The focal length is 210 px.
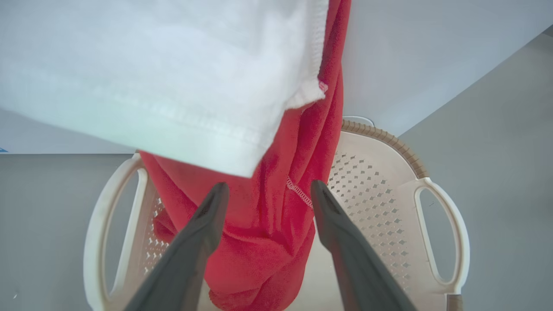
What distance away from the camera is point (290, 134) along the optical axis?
0.531ft

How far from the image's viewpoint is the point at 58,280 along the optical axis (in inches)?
9.17

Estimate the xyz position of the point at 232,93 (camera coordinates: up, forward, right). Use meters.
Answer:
(0.024, 0.072, -0.015)

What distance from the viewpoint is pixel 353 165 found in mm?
274

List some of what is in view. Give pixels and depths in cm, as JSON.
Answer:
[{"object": "basket", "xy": [371, 190], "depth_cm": 27.4}, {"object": "red cloth", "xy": [268, 242], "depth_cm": 21.7}]

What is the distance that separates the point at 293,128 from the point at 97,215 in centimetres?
13.8

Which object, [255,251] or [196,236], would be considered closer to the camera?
[196,236]

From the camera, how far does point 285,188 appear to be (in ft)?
0.70

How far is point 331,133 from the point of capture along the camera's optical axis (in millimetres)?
181

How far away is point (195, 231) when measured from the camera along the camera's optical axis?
0.07 m

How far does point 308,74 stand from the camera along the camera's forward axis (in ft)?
0.35

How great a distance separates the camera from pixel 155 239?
0.19 metres

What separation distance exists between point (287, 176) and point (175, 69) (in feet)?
0.47

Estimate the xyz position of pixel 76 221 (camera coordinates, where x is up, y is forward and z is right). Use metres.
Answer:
(-0.074, 0.262, -0.258)

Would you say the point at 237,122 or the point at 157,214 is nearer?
the point at 237,122

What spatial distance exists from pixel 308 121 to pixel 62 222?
0.33m

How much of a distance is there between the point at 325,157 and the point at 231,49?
0.472ft
